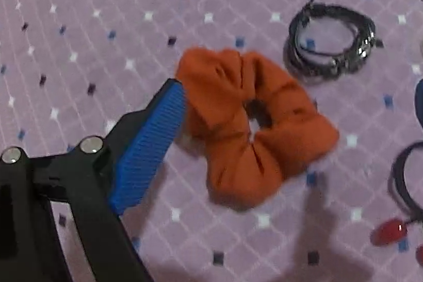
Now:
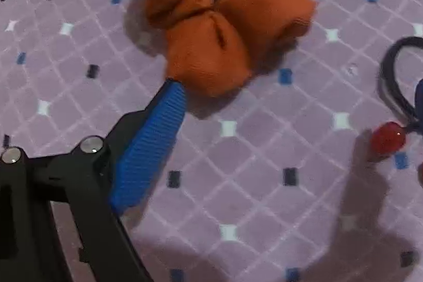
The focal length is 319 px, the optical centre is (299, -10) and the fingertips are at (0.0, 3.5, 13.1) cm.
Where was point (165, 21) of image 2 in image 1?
[207, 139]
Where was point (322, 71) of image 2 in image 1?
[342, 174]
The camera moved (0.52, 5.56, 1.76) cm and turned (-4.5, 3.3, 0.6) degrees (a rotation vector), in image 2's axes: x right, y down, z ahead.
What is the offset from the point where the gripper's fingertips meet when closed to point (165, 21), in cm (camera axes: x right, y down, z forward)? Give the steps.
Match in image 1: (207, 139)
Lens distortion: too large to triangulate
Estimated depth ≈ 14.1 cm
Right of the camera ≈ -6.3 cm
Down from the camera ≈ 1.5 cm
From the fingertips = (right, down, depth) - fingertips = (-6.3, 1.5, 14.1) - (0.0, 3.5, 13.1) = (-6.3, -2.0, 1.0) cm
Between the fingers? no
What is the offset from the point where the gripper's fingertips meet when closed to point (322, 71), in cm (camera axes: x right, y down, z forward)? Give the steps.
Match in image 1: (342, 174)
Lens distortion: too large to triangulate
Estimated depth ≈ 16.1 cm
Right of the camera = (x - centre x) × depth / focal length = (322 - 299) × 16.1 / 319 = 1.2 cm
Down from the camera = (y - centre y) × depth / focal length = (71 - (-10)) × 16.1 / 319 = 4.1 cm
From the fingertips = (right, down, depth) - fingertips = (1.2, 4.1, 16.1) - (0.0, 3.5, 13.1) = (1.2, 0.6, 3.0) cm
Between the fingers? no
